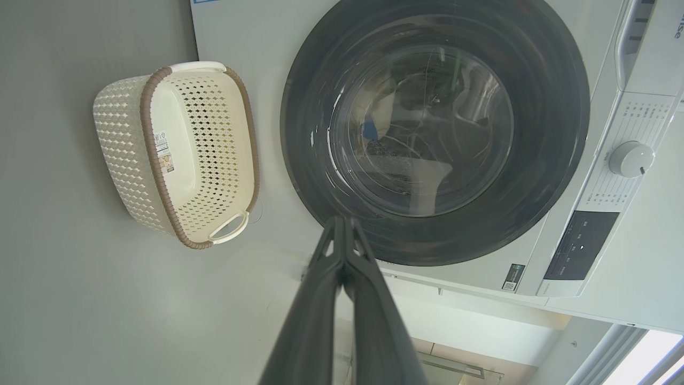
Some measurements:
Does the camera see the surface at (215, 175) at a greater distance than the surface at (316, 35)? Reply YES or NO.
YES

Say the depth of the surface at (137, 247). In centimeters, please.
The camera is 48.1 cm from the surface at (137, 247).

how far is it the surface at (483, 151) to the surface at (316, 35)
In centimeters, please.
Best guess: 33.1 cm.

distance camera the surface at (55, 322)
In centimeters, please.
Approximately 35.6 cm.

Based on this photo, what's the distance between the surface at (55, 322) and the surface at (137, 247)? In centimeters, please.
Estimated: 15.6 cm.

How far is the surface at (612, 213) from me, looking through this camera? In centimeters, please.
Maybe 40.9 cm.

What is the distance between the camera and the surface at (612, 163)? In centimeters, please.
Somewhere near 37.5 cm.

Now find how far the surface at (215, 175) is from the surface at (612, 163). In centimeters, please.
approx 69.8 cm

